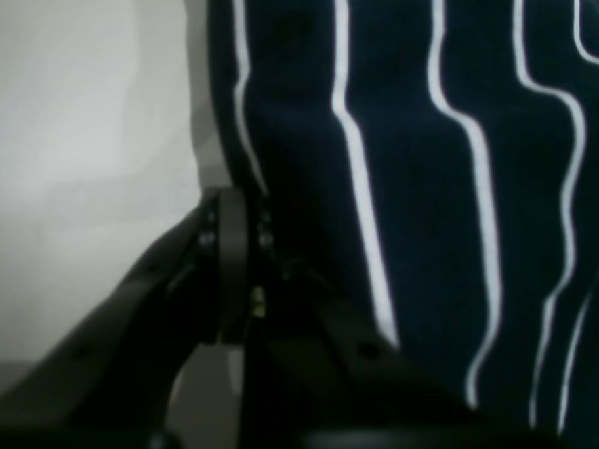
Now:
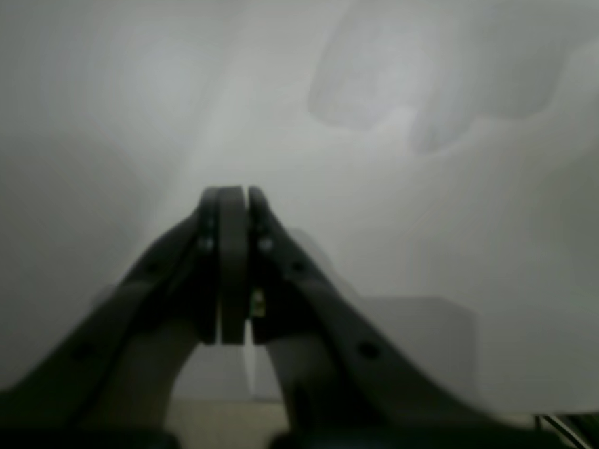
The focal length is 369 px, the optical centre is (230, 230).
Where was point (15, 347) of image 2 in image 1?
out of view
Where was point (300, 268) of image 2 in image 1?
on the gripper
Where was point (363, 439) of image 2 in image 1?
on the gripper
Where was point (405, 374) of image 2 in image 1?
on the gripper
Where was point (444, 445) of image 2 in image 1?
on the gripper
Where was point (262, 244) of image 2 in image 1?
on the gripper
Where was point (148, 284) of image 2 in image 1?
on the gripper
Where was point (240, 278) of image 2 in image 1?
on the gripper
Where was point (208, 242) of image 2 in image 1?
on the gripper
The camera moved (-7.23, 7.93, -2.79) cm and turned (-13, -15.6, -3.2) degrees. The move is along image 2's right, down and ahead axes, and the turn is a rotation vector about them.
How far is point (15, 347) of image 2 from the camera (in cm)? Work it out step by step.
In image 1: out of view, so can't triangulate
Estimated depth ~ 18.5 cm
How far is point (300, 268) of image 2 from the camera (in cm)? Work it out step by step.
In image 1: it moves with the camera, so can't triangulate
Estimated depth ~ 8.4 cm
